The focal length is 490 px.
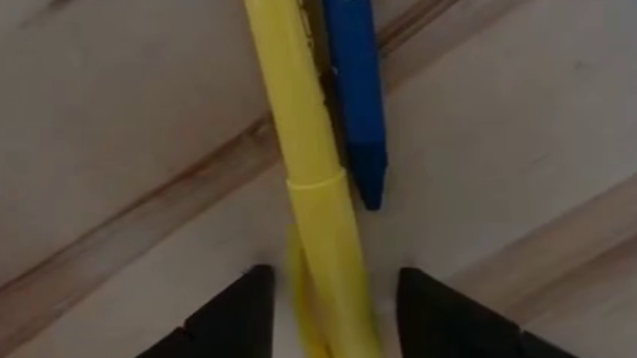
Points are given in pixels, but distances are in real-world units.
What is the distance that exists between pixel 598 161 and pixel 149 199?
89mm

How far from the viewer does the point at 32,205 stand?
0.318 feet

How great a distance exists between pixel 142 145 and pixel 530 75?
0.073m

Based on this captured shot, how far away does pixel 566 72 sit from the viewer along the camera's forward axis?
90 millimetres

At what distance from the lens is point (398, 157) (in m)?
0.095

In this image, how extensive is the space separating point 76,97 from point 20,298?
51 mm

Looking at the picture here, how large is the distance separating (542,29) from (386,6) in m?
0.028

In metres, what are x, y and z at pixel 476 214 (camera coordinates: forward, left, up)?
(0.100, -0.032, -0.007)

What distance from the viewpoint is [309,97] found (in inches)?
3.18

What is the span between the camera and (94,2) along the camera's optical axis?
0.083m

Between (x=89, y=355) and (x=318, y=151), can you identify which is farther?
(x=89, y=355)

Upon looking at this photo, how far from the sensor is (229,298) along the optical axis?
0.086m

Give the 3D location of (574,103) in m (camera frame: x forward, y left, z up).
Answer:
(0.092, -0.047, 0.014)

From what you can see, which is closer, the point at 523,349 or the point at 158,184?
the point at 523,349

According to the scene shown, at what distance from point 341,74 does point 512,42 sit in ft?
0.101

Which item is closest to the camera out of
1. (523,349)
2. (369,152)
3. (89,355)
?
(523,349)

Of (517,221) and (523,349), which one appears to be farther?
(517,221)

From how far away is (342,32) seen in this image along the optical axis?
0.081m

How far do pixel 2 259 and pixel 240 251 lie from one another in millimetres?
52

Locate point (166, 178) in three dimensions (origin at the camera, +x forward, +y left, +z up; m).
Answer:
(0.096, 0.030, 0.000)

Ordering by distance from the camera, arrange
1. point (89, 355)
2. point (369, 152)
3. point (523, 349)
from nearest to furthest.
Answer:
1. point (523, 349)
2. point (369, 152)
3. point (89, 355)

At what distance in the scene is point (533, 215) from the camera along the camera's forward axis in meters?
0.101

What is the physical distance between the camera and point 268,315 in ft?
0.303
